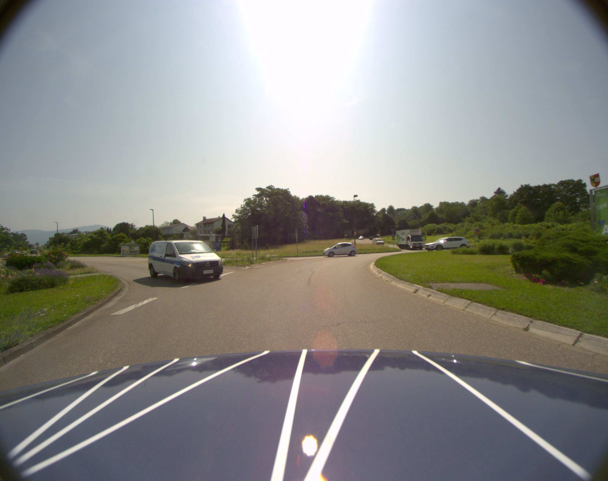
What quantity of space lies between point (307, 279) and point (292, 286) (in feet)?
5.24

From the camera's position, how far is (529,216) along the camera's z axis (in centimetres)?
7330

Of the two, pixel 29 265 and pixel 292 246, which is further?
pixel 292 246

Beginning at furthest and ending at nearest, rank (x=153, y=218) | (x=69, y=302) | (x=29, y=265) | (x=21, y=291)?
1. (x=153, y=218)
2. (x=29, y=265)
3. (x=21, y=291)
4. (x=69, y=302)

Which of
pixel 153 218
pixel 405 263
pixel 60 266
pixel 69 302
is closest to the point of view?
pixel 69 302

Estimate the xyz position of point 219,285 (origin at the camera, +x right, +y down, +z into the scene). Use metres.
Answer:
(-3.53, 1.76, 8.82)

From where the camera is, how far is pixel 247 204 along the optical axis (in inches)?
2781

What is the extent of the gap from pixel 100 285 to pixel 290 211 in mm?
63842

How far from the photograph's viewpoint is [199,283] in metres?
9.54

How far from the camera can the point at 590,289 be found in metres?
4.97

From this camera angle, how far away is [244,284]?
8846mm

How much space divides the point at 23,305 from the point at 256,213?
63.8m

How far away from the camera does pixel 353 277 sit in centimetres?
919

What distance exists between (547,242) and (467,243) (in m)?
19.8

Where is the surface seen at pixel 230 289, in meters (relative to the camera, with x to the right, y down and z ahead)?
(-2.80, 1.74, 8.01)

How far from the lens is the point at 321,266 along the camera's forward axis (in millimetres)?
14180

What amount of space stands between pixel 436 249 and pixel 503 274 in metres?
18.6

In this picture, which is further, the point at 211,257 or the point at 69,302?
the point at 211,257

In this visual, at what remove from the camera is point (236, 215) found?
68.1 metres

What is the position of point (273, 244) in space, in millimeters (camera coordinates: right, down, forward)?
(-10281, 576, 68254)

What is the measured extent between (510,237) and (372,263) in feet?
161

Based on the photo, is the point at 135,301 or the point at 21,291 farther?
the point at 21,291

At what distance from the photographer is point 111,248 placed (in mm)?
55906
